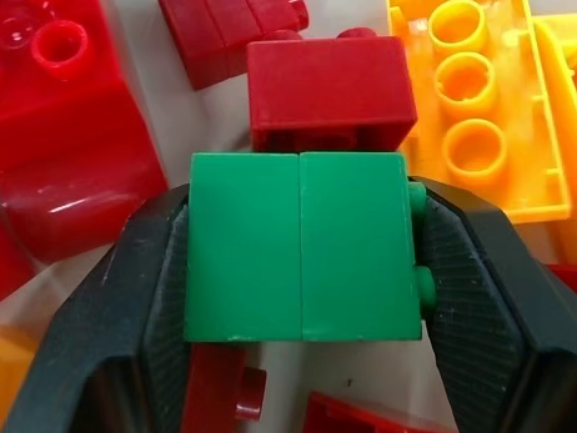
(1) What width must the gripper clear to close on the green block at 244,250? (Unit: m)
Solution: 0.018 m
(2) How far does the green block at 244,250 extend at its longest? (Unit: m)
Solution: 0.031 m
(3) Depth to the green block at 244,250, please. (Unit: m)
Solution: 0.081 m
